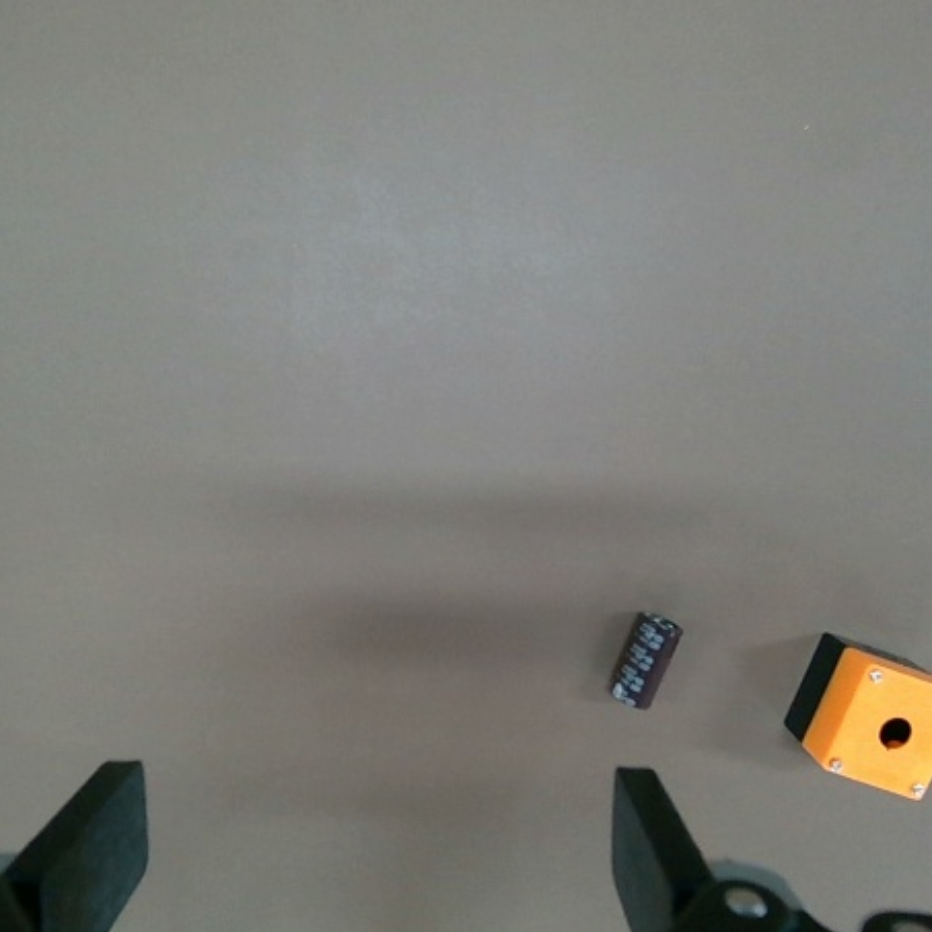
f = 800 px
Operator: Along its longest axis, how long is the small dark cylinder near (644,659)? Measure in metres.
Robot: 0.063 metres.
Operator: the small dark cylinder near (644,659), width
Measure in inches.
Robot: 1.3 inches.
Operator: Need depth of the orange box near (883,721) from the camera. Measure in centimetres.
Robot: 51.1 centimetres.
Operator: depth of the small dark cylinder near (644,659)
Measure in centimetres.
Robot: 53.9 centimetres.
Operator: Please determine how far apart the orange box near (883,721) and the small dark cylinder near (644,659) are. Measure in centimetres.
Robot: 15.5 centimetres.
